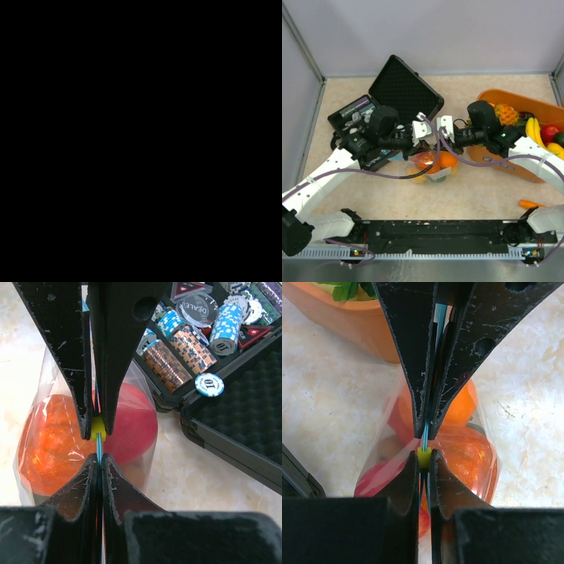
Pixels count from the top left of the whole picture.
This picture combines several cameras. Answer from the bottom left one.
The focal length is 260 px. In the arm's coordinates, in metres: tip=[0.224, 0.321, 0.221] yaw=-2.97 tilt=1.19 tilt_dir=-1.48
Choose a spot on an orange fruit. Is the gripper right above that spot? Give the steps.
Orange fruit: at (49, 446)
Where the gripper would land: (73, 485)
Offset right in the picture ≈ -0.030 m
Offset up in the picture ≈ 0.012 m
Picture right, in the arm's axes = (cos(yaw), sin(yaw)) = (cos(-2.97), sin(-2.97)) = (-0.985, -0.171)
Picture up, in the arm's axes = (-sin(yaw), cos(yaw)) = (0.171, -0.985)
Move = offset right × picture right + offset up × picture up = -0.030 × (-0.985, -0.171) + 0.012 × (0.171, -0.985) = (0.032, -0.007) m
New position = tip + move = (0.224, 0.321) + (0.032, -0.007) = (0.256, 0.314) m
Distance to move = √(0.032² + (-0.007)²) = 0.033 m
Lined up (within 0.02 m)? 0.033 ≥ 0.02, so no
